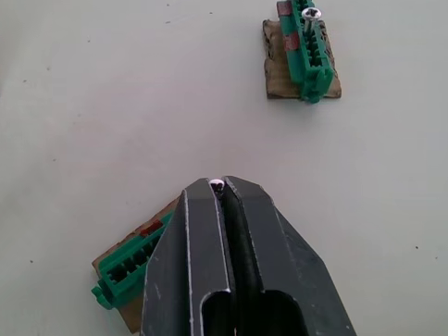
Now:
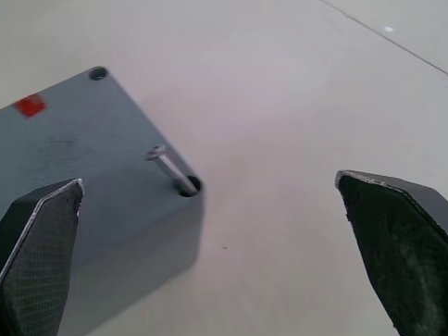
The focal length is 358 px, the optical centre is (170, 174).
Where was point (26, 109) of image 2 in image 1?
out of view
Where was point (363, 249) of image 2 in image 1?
on the gripper
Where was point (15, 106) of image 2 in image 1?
out of view
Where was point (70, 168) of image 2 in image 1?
out of view
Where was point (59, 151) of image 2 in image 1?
out of view
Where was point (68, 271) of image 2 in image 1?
on the gripper
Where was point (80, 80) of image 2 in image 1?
out of view
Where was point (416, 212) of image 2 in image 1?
on the gripper
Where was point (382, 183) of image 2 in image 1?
on the gripper
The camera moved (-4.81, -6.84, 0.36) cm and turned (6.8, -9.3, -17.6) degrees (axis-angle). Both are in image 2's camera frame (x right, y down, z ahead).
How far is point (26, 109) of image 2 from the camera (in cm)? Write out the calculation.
Same point in image 1: out of view, so can't triangulate
Depth by eye ≈ 13.9 cm
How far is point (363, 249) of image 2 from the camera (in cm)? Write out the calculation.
Same point in image 1: it moves with the camera, so can't triangulate
Depth by eye ≈ 8.7 cm
